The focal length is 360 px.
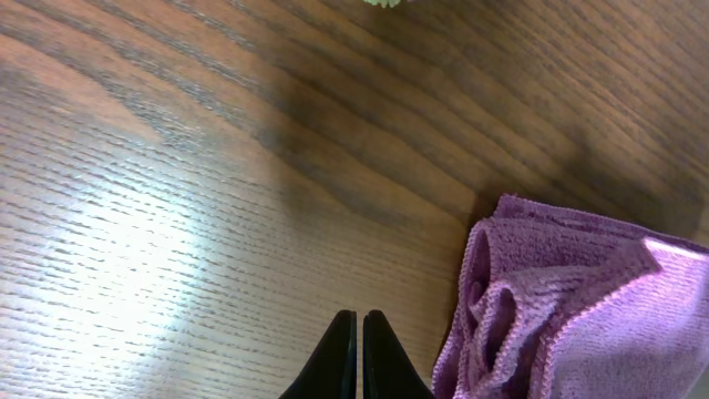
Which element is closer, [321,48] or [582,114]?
[321,48]

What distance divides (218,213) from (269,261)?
2.9cm

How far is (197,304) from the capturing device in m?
0.151

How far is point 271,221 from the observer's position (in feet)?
0.491

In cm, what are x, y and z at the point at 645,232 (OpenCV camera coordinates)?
(16.3, 1.8, 20.1)

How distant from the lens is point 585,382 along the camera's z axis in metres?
0.135

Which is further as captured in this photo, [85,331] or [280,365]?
[280,365]

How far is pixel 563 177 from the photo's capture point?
0.180 meters

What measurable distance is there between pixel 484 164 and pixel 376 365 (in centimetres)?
12.5

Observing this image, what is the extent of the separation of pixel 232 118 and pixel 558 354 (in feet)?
0.479

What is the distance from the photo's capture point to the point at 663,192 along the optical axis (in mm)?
199

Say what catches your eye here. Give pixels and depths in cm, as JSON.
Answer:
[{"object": "folded purple cloth", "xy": [576, 316], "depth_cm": 12.3}]

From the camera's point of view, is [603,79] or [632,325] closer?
[632,325]

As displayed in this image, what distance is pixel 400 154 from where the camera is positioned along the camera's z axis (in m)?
0.155

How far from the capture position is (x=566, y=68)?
0.539 ft

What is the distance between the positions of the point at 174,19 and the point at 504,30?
0.130 meters

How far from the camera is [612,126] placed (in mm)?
179

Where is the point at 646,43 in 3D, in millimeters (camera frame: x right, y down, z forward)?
(139, -75, 171)
